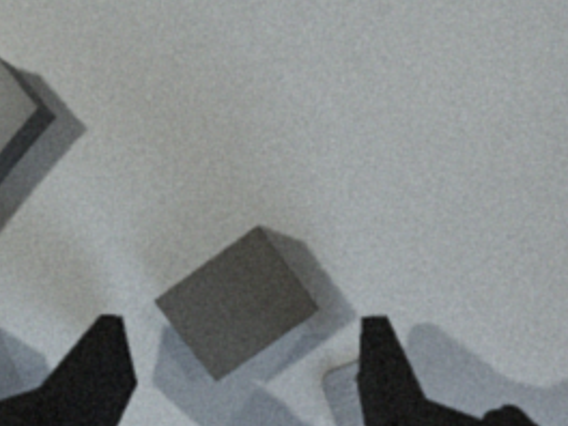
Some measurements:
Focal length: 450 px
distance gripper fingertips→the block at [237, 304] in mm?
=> 14
